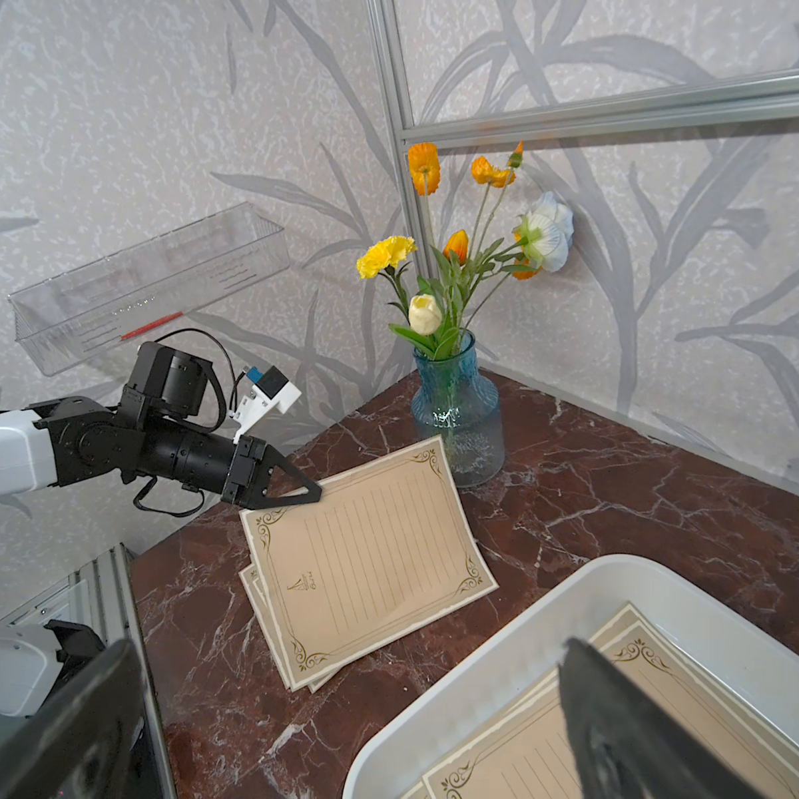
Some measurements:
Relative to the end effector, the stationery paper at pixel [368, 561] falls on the right.
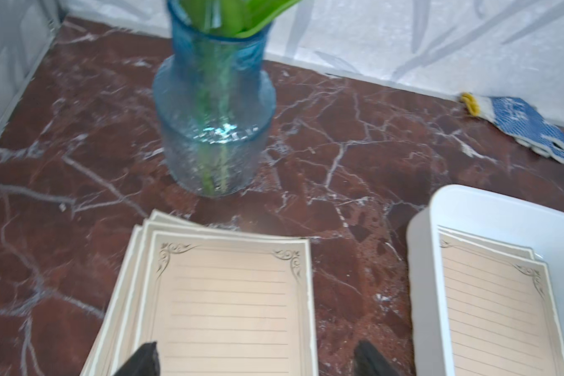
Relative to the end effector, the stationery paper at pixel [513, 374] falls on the right.
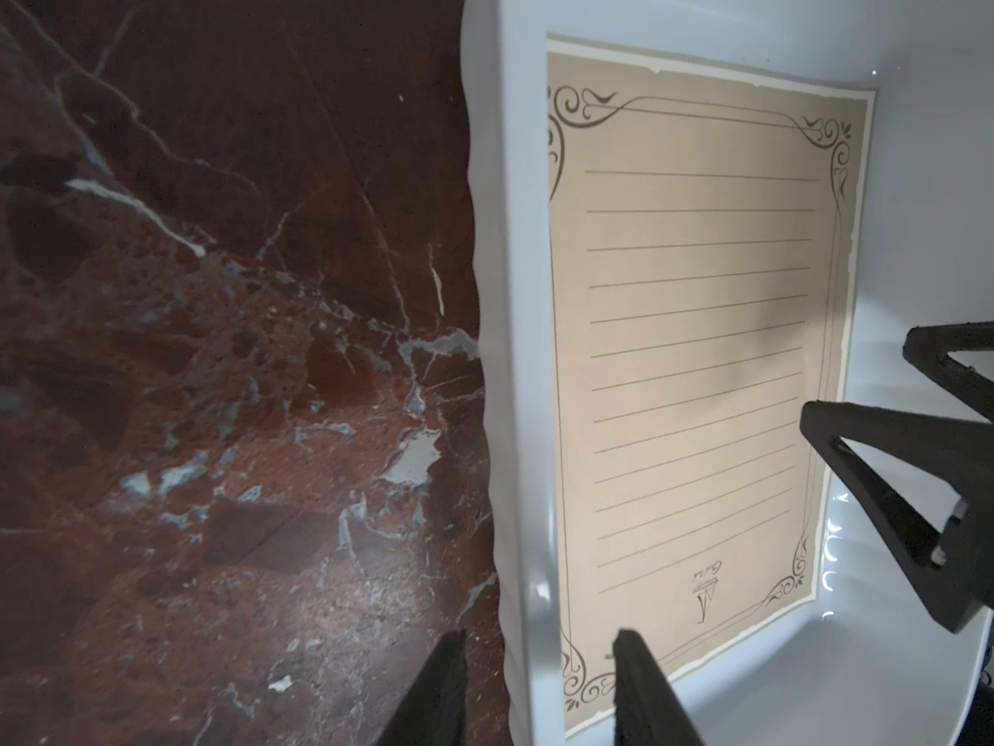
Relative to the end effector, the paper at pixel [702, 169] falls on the right.
